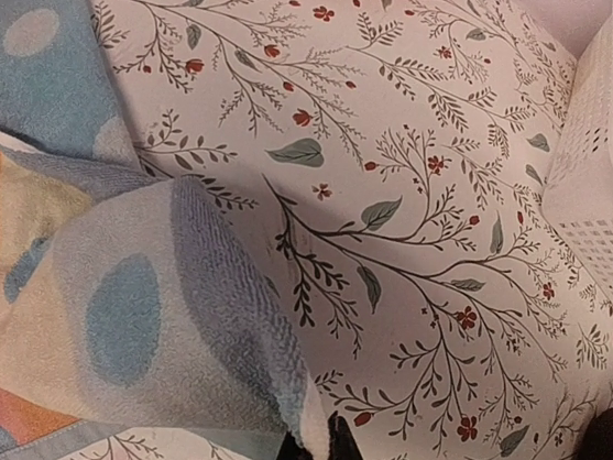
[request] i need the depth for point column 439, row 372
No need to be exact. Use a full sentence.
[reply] In camera coordinates, point column 439, row 372 has a depth of 211 mm.
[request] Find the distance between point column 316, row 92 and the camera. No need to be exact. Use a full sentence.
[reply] In camera coordinates, point column 316, row 92 has a depth of 234 mm.
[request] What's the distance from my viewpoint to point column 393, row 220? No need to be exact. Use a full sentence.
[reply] From the look of it, point column 393, row 220 is 226 mm from the camera.
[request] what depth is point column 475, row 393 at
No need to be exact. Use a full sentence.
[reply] The depth of point column 475, row 393 is 214 mm.
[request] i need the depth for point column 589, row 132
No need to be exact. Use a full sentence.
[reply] From the viewpoint of this photo, point column 589, row 132 is 218 mm away.
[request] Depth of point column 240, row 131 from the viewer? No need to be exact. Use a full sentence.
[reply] Point column 240, row 131 has a depth from the camera of 214 mm.
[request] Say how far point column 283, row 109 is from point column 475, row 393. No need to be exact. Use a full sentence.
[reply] Between point column 283, row 109 and point column 475, row 393, the distance is 222 mm.
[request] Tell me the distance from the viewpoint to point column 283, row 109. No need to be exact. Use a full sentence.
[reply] From where the picture was taken, point column 283, row 109 is about 224 mm away.
